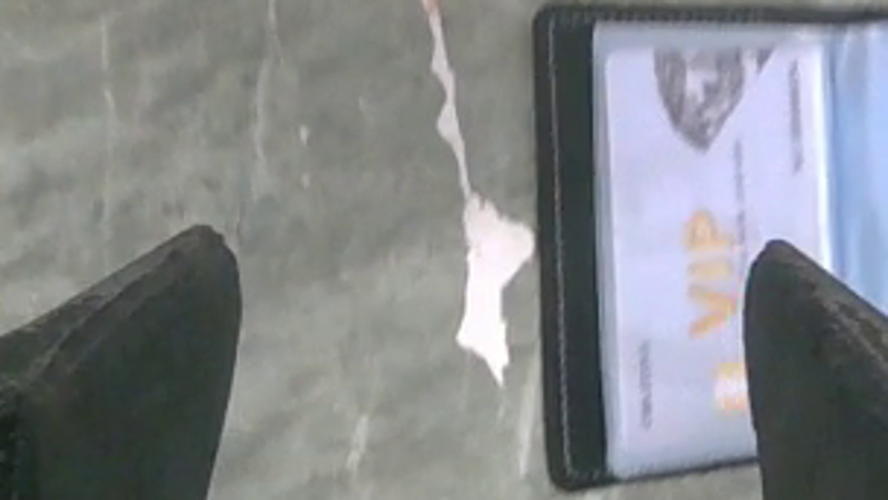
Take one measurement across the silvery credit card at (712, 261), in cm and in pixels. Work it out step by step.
True size ~ 9.5 cm
Endpoints: (712, 27), (712, 457)
Size in the image = 457 - 27 = 430 px
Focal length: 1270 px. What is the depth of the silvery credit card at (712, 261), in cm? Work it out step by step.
Distance = focal length * true size / size in the image = 1270 * 9.5 / 430 = 28.1 cm
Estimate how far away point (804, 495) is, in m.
0.114
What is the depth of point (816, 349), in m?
0.111
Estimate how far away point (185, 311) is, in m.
0.126
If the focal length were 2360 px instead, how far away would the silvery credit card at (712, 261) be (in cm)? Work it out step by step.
Distance = focal length * true size / size in the image = 2360 * 9.5 / 430 = 52.1 cm
